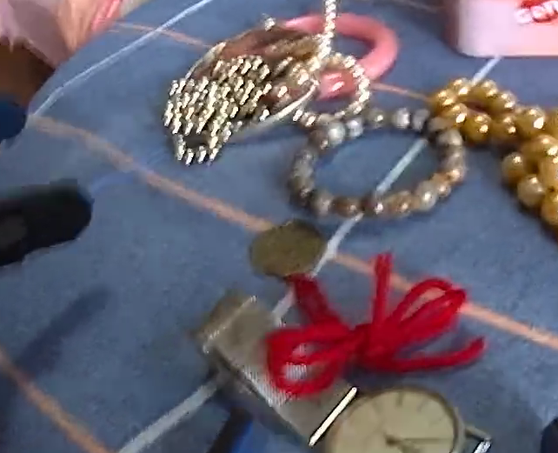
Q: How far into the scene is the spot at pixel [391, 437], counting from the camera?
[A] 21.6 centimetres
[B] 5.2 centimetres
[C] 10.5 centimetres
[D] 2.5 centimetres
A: [C] 10.5 centimetres
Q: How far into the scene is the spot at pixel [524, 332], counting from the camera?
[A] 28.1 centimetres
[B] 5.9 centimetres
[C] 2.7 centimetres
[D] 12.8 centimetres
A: [D] 12.8 centimetres
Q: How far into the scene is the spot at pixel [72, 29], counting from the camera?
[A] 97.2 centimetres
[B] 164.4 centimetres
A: [A] 97.2 centimetres
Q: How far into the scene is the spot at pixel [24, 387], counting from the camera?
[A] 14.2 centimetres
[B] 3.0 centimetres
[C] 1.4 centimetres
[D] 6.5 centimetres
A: [A] 14.2 centimetres
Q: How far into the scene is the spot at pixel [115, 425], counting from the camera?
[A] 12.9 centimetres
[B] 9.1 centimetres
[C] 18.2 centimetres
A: [A] 12.9 centimetres
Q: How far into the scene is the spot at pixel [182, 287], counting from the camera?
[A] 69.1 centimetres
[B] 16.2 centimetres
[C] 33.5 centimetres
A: [B] 16.2 centimetres
